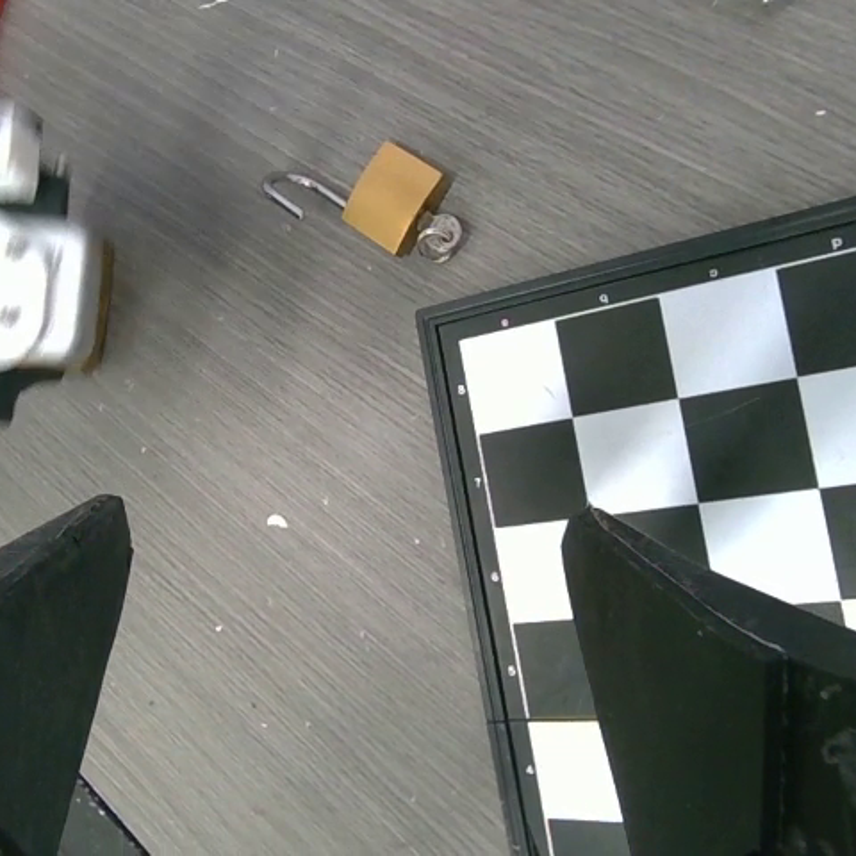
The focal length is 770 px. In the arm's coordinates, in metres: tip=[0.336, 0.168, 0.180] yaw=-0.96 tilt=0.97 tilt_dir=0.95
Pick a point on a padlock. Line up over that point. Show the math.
Padlock: at (391, 204)
Where the gripper would land: (524, 480)
Error right in the picture ≈ -0.054 m
Error up in the picture ≈ 0.108 m
Picture right, in the arm's axes = (cos(yaw), sin(yaw)) = (cos(-0.96), sin(-0.96)) = (0.574, -0.819)
Picture up, in the arm's axes = (-sin(yaw), cos(yaw)) = (0.819, 0.574)
Move = error right · picture right + error up · picture up = -0.054 · (0.574, -0.819) + 0.108 · (0.819, 0.574) = (0.057, 0.106) m
New position = tip + move = (0.336, 0.168) + (0.057, 0.106) = (0.393, 0.274) m
Length of the move = √(0.057² + 0.106²) = 0.120 m
Lined up to begin with (within 0.02 m)? 0.120 ≥ 0.02, so no
